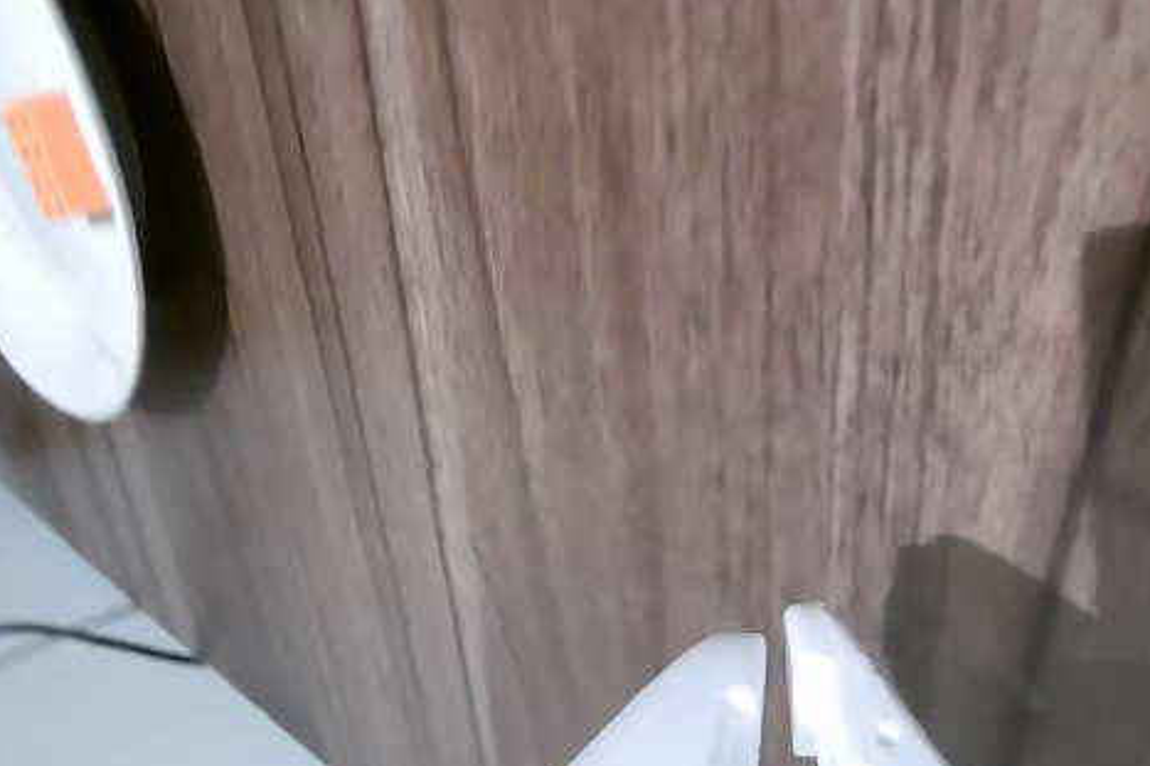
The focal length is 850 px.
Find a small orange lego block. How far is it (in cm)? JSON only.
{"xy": [43, 129], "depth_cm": 24.6}
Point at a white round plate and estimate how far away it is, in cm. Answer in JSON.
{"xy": [55, 284], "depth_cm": 30.8}
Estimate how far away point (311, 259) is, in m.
0.22
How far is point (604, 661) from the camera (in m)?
0.20
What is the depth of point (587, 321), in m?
0.16
